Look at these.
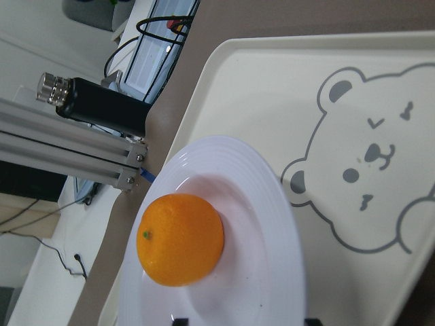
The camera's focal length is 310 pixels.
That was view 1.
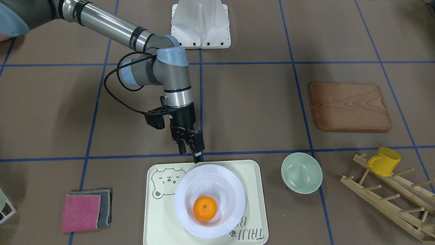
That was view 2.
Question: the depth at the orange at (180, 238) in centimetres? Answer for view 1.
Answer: Approx. 19.8 cm

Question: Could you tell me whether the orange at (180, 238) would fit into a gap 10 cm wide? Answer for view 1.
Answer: Yes

